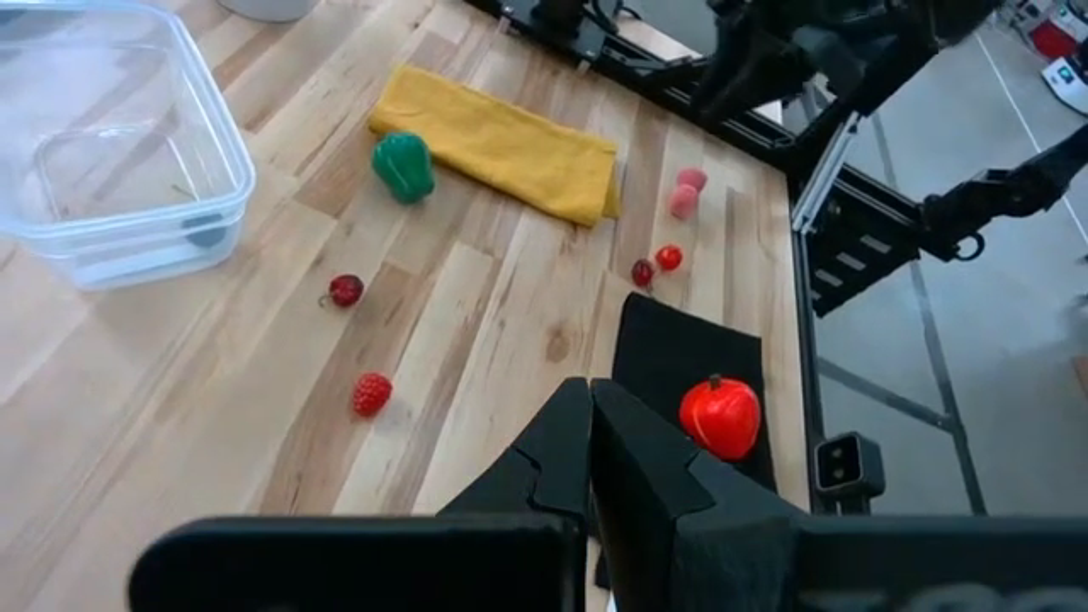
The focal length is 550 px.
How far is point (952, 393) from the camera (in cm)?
213.7
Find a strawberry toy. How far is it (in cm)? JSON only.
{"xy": [371, 393], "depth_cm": 35.2}
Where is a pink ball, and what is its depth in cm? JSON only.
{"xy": [685, 196], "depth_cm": 58.8}
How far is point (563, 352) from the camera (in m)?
0.448
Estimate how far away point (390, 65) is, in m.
0.543
